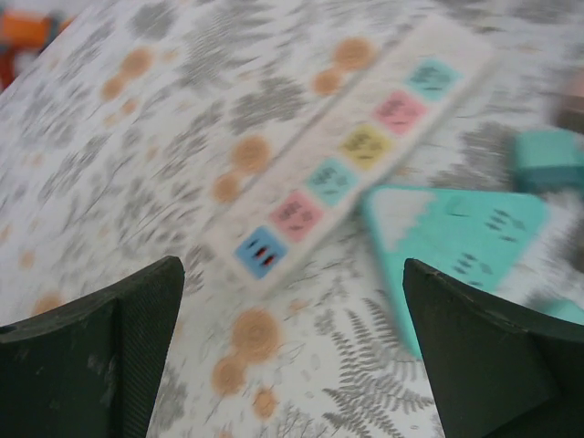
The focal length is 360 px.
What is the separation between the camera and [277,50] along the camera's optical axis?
38.5 centimetres

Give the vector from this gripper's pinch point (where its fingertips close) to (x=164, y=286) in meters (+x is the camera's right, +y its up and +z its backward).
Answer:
(-0.046, -0.005, 0.021)

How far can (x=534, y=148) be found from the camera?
0.281 meters

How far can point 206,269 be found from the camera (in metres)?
0.340

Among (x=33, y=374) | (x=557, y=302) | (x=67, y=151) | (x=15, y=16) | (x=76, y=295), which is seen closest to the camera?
(x=33, y=374)

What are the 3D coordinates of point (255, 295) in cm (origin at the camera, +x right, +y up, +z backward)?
(-2.7, -6.2, -29.5)

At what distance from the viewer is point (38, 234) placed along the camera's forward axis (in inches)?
15.30

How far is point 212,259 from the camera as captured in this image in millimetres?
341

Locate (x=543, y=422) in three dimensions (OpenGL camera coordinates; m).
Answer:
(0.048, -0.038, -0.067)

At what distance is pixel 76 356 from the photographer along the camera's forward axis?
0.255ft

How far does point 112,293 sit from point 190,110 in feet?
1.062

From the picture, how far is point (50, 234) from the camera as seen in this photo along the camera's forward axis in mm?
386

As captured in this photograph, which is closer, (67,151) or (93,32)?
(67,151)

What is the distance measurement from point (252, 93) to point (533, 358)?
1.181 feet

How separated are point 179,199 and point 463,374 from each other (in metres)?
0.319

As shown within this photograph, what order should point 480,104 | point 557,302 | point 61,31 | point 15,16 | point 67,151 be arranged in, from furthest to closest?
1. point 61,31
2. point 15,16
3. point 67,151
4. point 480,104
5. point 557,302

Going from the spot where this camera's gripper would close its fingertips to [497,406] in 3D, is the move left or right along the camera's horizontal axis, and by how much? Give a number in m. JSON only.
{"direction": "right", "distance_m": 0.045}

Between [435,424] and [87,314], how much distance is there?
281 millimetres

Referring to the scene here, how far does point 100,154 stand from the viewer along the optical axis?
1.306ft

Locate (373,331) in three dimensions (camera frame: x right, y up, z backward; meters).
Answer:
(0.071, -0.093, -0.297)

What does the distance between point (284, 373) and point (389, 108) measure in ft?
0.805

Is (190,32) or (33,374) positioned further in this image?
(190,32)

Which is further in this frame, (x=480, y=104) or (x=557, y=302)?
(x=480, y=104)

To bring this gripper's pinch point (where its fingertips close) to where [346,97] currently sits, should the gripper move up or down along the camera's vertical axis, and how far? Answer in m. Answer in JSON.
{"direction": "up", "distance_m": 0.129}

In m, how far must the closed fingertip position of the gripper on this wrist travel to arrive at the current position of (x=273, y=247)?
0.152

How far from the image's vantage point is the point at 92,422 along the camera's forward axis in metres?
0.085

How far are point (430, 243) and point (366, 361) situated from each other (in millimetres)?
111
